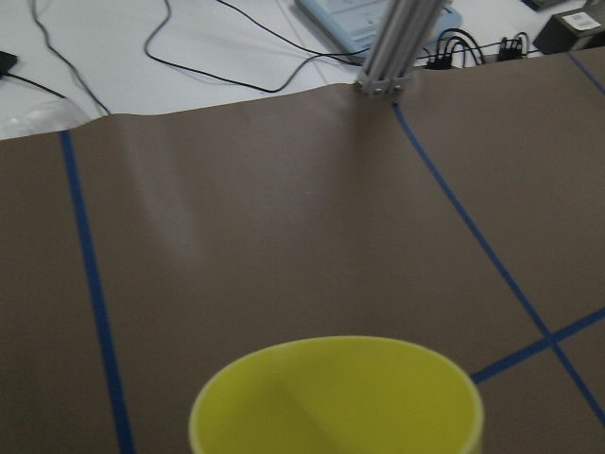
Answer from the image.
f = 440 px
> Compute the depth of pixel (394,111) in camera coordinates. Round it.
Roughly 23 inches from the viewpoint.
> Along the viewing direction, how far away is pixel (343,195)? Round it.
Around 20 inches.
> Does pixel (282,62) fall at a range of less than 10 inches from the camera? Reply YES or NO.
NO
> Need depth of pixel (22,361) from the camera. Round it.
I'd estimate 14 inches.
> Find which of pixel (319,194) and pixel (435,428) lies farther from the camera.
My answer is pixel (319,194).
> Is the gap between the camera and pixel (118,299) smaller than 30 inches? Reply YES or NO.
YES
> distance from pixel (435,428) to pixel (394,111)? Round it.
About 20 inches apart.
